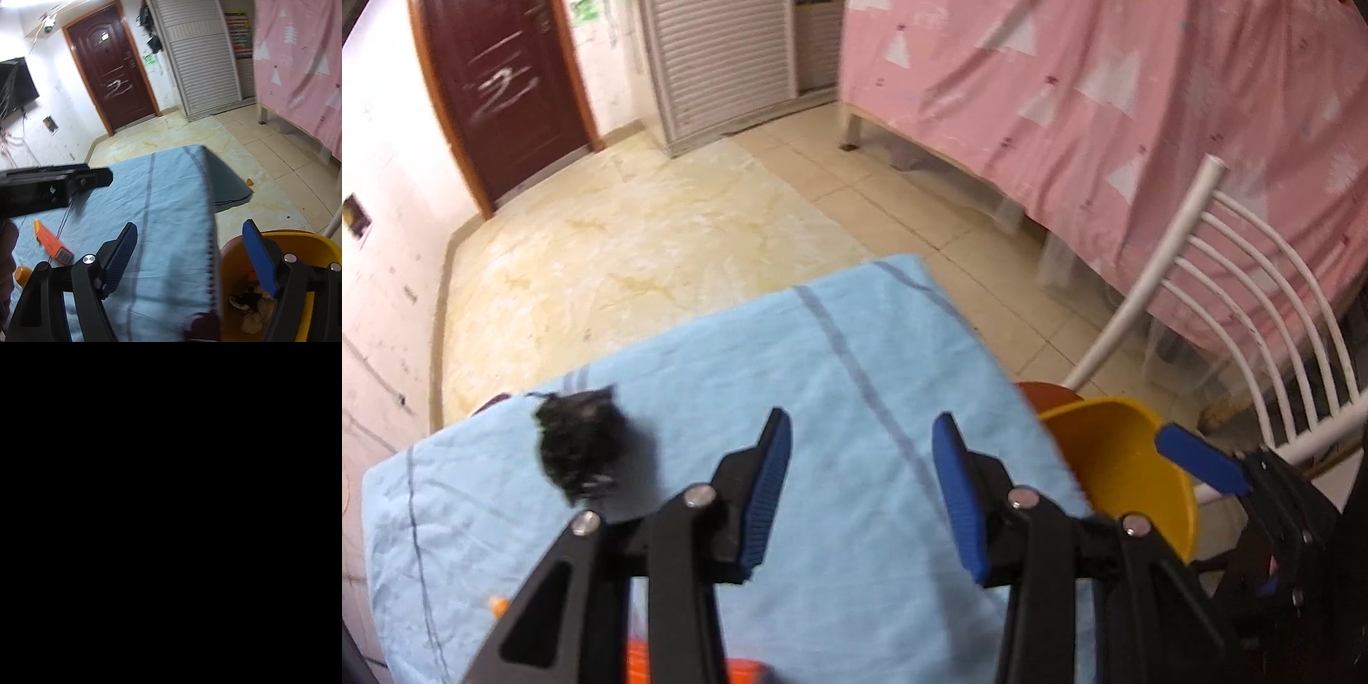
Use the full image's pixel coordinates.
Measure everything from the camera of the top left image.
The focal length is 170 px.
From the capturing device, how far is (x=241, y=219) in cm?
95.7

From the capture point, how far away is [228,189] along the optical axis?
36.7 centimetres

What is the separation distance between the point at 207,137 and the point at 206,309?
173.4cm

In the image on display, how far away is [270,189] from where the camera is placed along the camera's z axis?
103.5 centimetres

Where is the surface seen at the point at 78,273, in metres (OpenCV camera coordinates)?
(-0.044, 0.046, 0.061)

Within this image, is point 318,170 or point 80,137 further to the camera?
point 80,137

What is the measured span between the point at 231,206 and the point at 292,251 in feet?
0.614

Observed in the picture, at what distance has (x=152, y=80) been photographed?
230.7cm

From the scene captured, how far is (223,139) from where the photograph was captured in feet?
5.389

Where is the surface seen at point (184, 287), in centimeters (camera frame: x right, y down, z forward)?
(1.0, 10.2, 12.8)

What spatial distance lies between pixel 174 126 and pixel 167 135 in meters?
0.215

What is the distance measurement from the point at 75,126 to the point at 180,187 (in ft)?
8.180

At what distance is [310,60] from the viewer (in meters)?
0.700

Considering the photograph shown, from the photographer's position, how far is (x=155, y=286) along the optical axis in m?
0.135

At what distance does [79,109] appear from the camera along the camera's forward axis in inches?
91.57

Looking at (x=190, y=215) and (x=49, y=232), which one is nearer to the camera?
(x=190, y=215)

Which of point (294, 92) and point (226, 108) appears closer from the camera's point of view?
point (294, 92)
